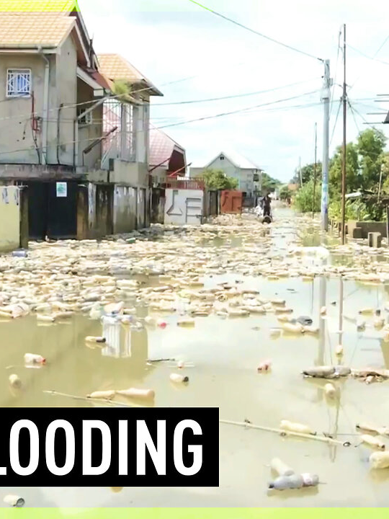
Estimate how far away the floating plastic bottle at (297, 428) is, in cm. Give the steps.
Edges: (279, 424), (315, 432)
Real size ~ 26.1 cm
Size in the image = sqrt((315 - 279)**2 + (432 - 424)**2) = 37 px
Focal length ~ 800 px
Depth = focal length * real size / size in the image = 800 * 26.1 / 37 = 564.3 cm
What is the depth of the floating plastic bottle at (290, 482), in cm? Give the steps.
Edges: (268, 483), (319, 479)
Real size ~ 29.2 cm
Size in the image = sqrt((319 - 268)**2 + (483 - 479)**2) = 51 px
Depth = focal length * real size / size in the image = 800 * 29.2 / 51 = 458.0 cm
